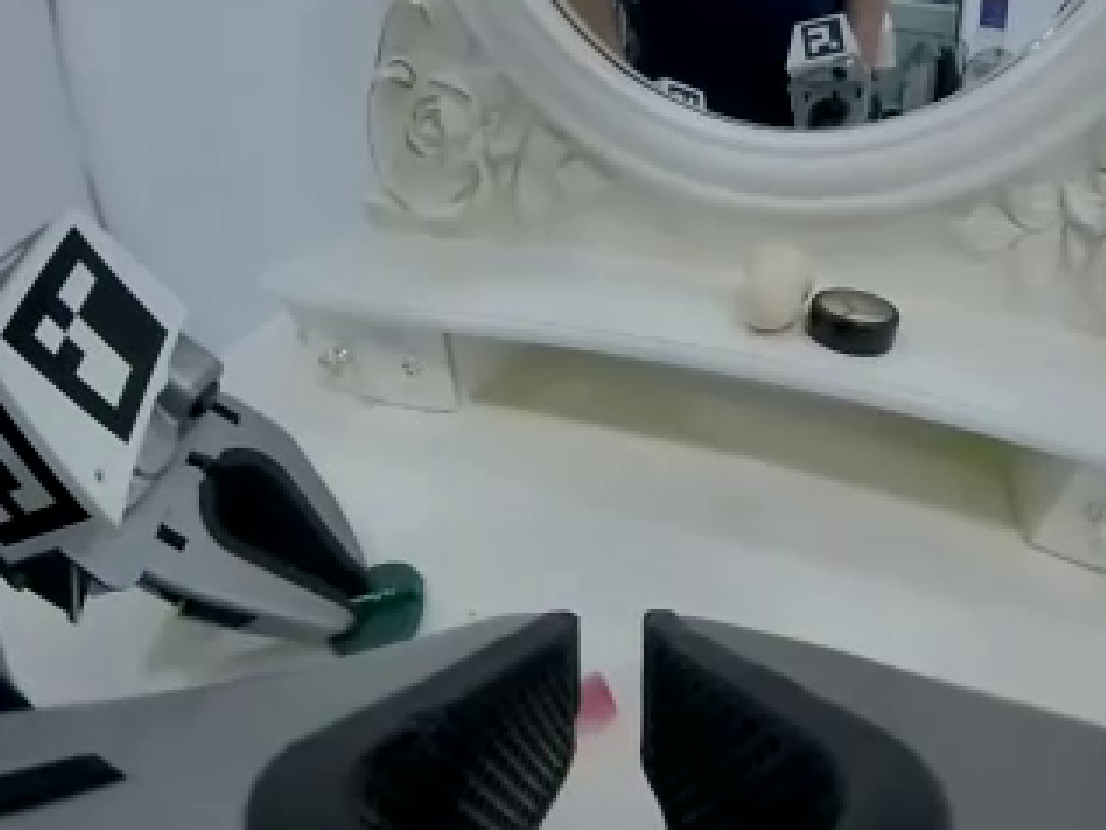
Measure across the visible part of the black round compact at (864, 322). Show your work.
True size ≈ 4.8 cm
Edge pixels: (806, 322), (897, 322)
Size in pixels = 897 − 806 = 91 px
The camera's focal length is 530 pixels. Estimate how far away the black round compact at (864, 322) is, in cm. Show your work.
Distance = focal length × true size ÷ size in pixels = 530 × 4.8 ÷ 91 = 28.0 cm
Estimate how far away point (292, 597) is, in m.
0.188
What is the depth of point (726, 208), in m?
0.336
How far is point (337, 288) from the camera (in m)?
0.355
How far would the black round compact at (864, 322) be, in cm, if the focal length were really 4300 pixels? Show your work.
Distance = focal length × true size ÷ size in pixels = 4300 × 4.8 ÷ 91 = 226.8 cm
